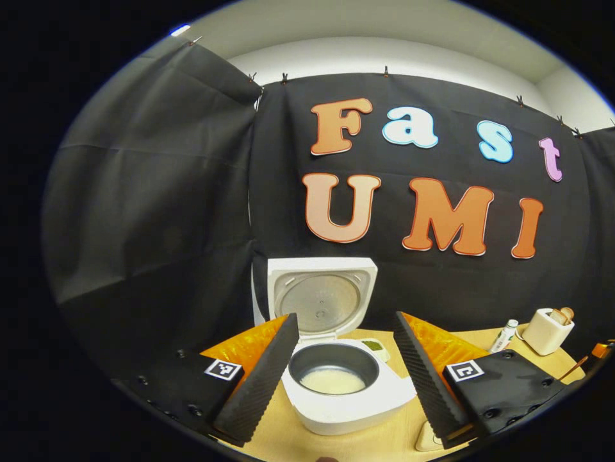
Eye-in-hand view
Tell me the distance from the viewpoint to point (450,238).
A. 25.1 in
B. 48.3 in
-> A
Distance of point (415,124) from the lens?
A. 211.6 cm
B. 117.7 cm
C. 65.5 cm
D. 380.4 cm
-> C
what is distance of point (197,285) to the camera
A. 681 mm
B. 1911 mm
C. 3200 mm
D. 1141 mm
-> A
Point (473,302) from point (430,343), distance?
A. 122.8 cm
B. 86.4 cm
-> B
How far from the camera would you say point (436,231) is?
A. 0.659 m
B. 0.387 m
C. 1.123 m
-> A
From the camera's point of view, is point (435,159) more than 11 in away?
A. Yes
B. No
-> A
